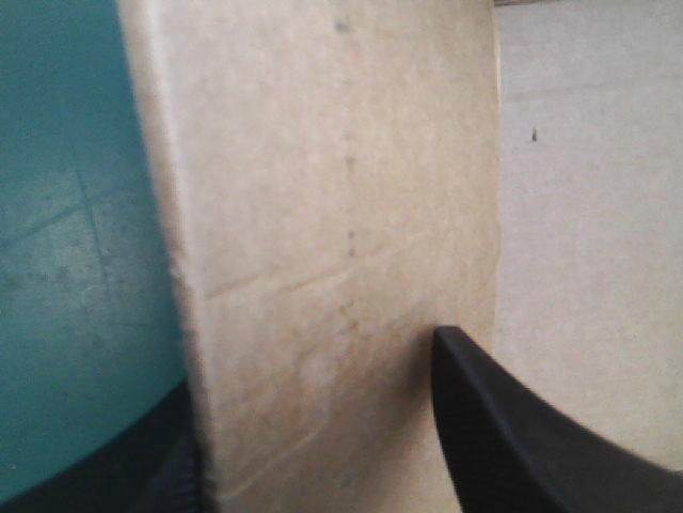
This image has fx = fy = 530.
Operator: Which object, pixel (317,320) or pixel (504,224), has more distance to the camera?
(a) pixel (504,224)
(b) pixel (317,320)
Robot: a
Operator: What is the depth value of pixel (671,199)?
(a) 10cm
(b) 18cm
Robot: b
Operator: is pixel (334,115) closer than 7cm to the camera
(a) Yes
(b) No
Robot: b
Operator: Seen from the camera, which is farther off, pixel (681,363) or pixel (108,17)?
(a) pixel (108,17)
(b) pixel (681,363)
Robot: b
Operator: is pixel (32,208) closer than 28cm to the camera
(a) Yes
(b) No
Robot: a
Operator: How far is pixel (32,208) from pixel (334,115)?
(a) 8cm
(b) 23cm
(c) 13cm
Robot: c
